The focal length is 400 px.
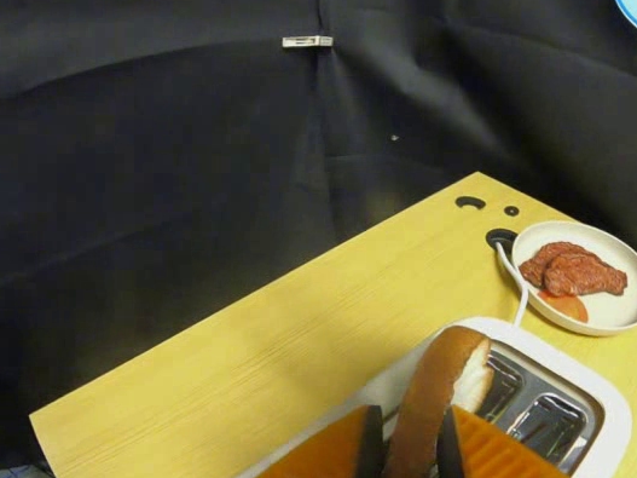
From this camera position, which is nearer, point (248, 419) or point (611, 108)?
point (248, 419)

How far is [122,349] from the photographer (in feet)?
2.42

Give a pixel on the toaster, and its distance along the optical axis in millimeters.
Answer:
(598,416), 136 millimeters

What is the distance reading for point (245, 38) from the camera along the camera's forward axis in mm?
609

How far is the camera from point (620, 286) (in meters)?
0.40

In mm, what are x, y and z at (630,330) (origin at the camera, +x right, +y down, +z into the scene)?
(368, 128, 357)

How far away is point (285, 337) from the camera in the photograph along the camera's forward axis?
1.348 feet

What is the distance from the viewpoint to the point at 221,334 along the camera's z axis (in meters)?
0.42

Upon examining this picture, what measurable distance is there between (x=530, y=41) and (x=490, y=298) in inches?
18.58

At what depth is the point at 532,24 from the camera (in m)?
0.47

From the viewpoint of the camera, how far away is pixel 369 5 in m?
0.65

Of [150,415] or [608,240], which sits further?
[608,240]

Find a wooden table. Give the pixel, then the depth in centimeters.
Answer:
(260, 374), 37.0 centimeters

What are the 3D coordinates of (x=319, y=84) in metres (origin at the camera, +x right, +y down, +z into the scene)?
(-0.013, -0.360, 0.757)

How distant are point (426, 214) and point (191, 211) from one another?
424 millimetres

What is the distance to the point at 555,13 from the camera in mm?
433

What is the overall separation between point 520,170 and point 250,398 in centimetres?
61.0

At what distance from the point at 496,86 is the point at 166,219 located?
0.64m
